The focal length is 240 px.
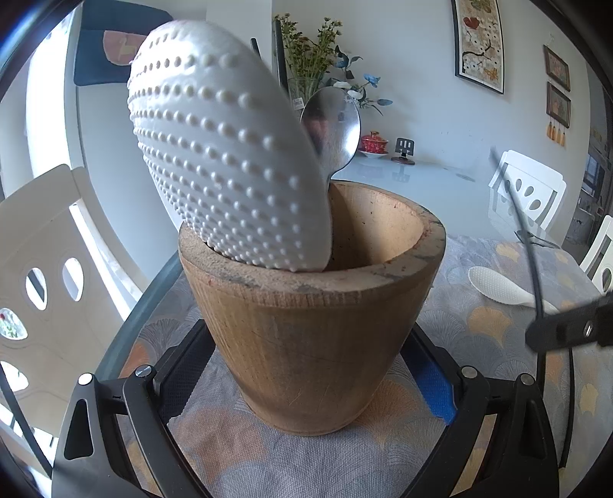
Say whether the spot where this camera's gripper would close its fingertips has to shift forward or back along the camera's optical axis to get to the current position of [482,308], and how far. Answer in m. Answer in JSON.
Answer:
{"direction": "forward", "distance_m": 0.056}

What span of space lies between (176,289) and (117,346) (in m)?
0.085

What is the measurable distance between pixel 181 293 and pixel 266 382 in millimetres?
173

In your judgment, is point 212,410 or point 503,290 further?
point 503,290

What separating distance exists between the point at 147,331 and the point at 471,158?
114.5 centimetres

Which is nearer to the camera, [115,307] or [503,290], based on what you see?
[503,290]

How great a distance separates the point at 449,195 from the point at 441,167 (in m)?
0.381

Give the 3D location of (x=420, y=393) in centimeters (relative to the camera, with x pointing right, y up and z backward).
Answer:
(8.0, -9.4, -12.9)

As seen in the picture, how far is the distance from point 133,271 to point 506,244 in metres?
0.600

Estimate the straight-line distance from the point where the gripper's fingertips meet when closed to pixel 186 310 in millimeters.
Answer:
121

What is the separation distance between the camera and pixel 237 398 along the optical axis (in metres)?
0.130

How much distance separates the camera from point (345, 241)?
0.121 metres

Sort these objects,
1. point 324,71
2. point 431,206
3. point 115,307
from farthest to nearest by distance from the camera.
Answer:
point 324,71
point 431,206
point 115,307

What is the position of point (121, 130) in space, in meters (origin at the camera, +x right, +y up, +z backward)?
(-0.612, 0.427, -0.525)

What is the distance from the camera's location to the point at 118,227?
0.467 m

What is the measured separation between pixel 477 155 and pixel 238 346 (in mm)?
1119

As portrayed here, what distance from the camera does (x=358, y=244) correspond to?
0.383 feet

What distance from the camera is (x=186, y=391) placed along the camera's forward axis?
0.071 metres

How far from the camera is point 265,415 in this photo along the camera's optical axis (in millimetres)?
100

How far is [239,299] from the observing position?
49mm

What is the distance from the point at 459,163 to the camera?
78.2cm

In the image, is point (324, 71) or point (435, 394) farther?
point (324, 71)

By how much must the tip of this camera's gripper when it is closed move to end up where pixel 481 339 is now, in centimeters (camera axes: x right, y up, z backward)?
(15.9, -3.9, -2.7)

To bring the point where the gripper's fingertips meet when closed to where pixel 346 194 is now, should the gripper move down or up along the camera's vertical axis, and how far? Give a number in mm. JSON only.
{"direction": "up", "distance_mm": 66}

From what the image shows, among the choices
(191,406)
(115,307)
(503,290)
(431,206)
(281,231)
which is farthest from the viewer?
(431,206)

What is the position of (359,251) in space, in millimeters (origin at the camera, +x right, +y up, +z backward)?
(28, 3, -117)

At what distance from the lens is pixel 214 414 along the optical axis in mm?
118
